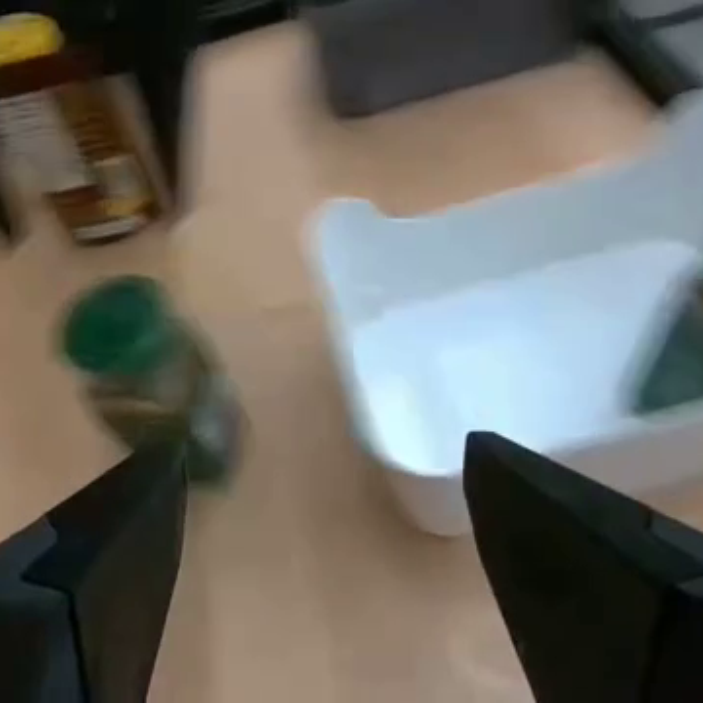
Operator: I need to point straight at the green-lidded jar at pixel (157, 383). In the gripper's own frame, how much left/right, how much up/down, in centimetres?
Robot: Shift 5.1cm to the left and 3.7cm down.
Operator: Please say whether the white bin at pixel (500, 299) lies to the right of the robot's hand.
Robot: yes
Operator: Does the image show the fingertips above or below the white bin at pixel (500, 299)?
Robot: In the image, the fingertips are below the white bin at pixel (500, 299).
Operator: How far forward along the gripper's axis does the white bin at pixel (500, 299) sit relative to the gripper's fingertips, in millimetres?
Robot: About 217mm, forward only.
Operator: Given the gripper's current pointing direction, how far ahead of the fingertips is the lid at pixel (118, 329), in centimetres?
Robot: About 11.9cm along the axis.
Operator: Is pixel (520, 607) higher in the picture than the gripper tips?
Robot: No.
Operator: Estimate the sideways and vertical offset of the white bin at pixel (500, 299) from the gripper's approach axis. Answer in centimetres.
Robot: It's 10.9cm to the right and 3.2cm down.
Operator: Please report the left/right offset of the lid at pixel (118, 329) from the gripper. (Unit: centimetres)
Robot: It's 6.4cm to the left.
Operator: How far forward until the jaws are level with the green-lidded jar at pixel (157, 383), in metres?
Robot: About 0.119m along the axis.
